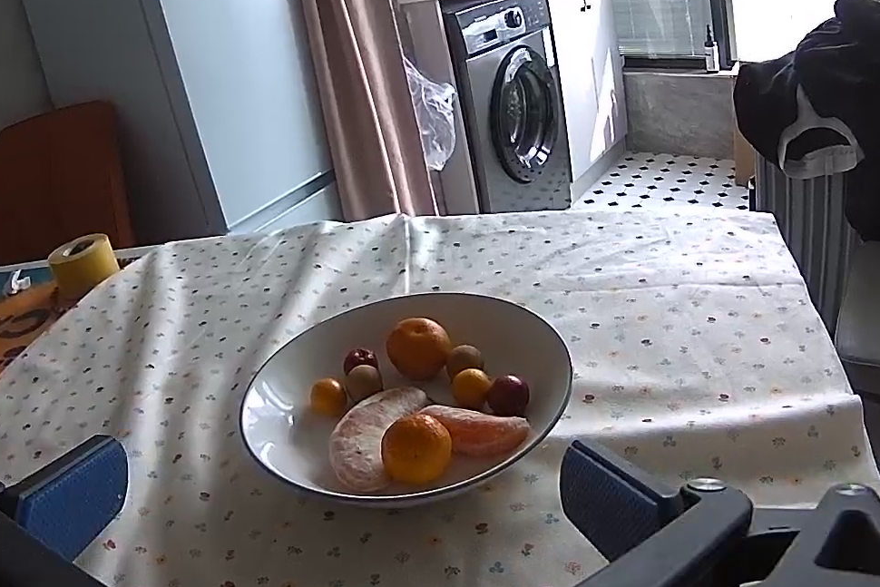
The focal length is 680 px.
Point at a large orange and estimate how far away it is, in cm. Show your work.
Location: (419, 347)
Edge pixels: (396, 325), (441, 369)
Span in pixels = √((441 - 396)² + (369 - 325)²) = 63 px
Physical span ≈ 4.3 cm
Distance = focal length × physical span / span in pixels = 680 × 4.3 / 63 = 46.4 cm
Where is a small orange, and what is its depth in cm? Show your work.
Location: (414, 445)
Edge pixels: (381, 449), (451, 449)
Span in pixels = 451 - 381 = 70 px
Physical span ≈ 3.8 cm
Distance = focal length × physical span / span in pixels = 680 × 3.8 / 70 = 36.9 cm
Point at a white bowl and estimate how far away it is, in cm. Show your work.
Location: (514, 338)
Edge pixels: (245, 440), (570, 359)
Span in pixels = √((570 - 245)² + (440 - 359)²) = 335 px
Physical span ≈ 20.1 cm
Distance = focal length × physical span / span in pixels = 680 × 20.1 / 335 = 40.8 cm
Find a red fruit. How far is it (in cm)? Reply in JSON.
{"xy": [510, 396], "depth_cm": 39.7}
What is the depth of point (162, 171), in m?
1.322
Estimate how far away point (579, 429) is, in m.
0.383
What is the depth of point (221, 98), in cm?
125.4
